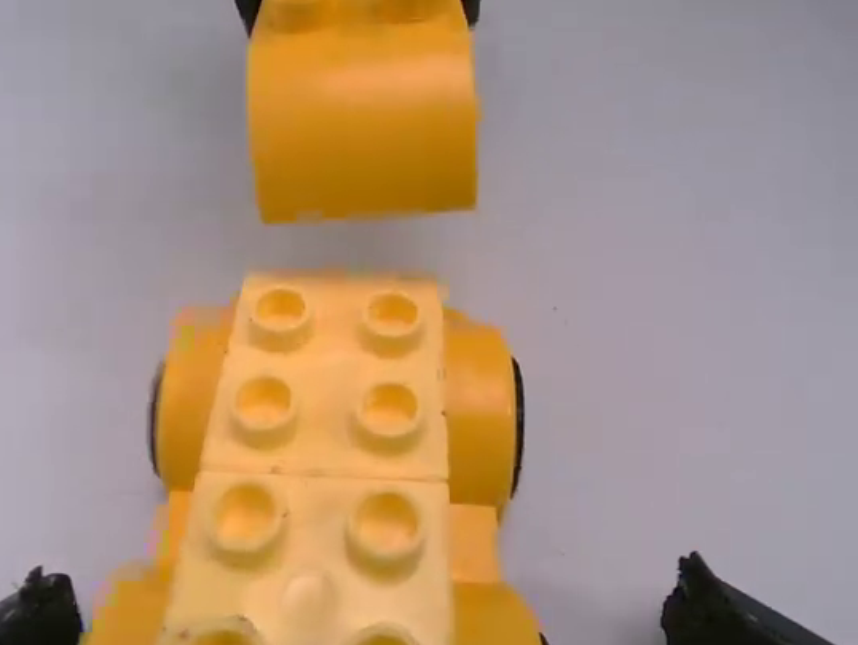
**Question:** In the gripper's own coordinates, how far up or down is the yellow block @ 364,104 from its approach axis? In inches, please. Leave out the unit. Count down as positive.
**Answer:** -2.7

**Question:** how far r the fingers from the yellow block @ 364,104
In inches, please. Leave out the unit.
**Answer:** 3.0

